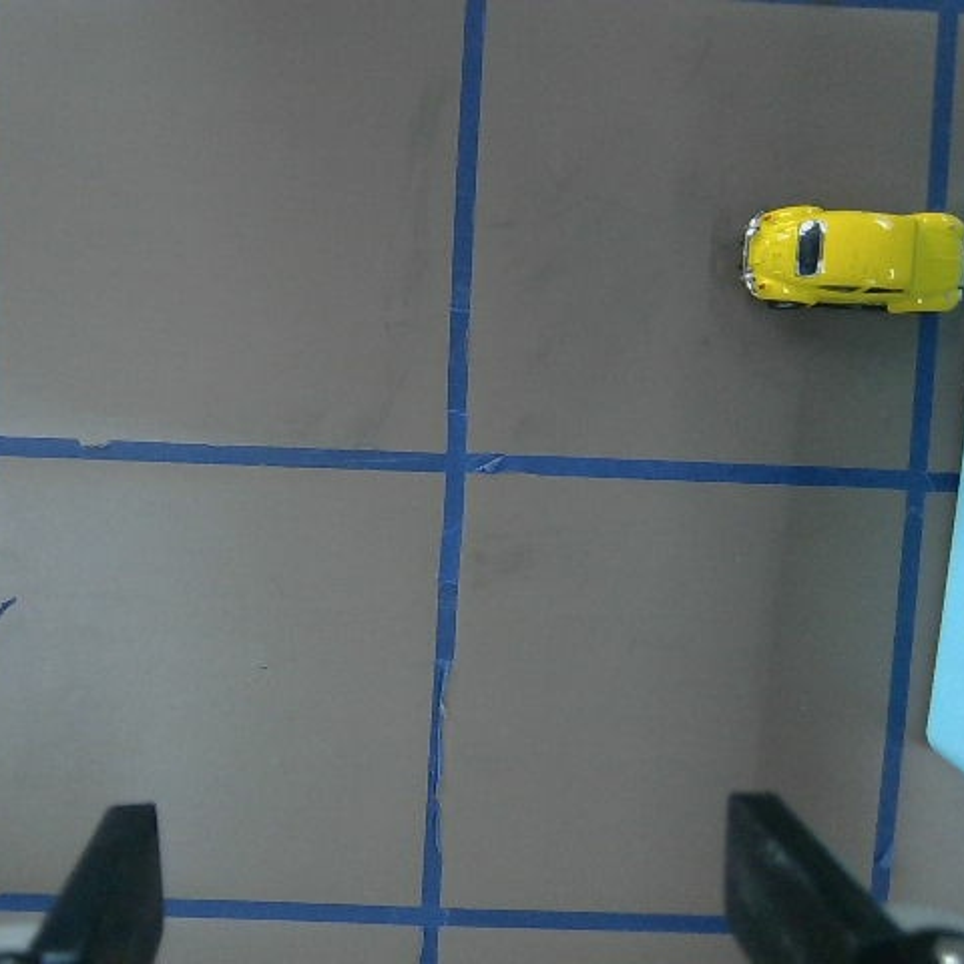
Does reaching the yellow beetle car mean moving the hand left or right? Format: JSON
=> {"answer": "right"}
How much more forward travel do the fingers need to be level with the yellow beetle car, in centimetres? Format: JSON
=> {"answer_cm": 28}
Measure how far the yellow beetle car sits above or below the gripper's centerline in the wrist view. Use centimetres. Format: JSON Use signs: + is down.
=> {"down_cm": -14}
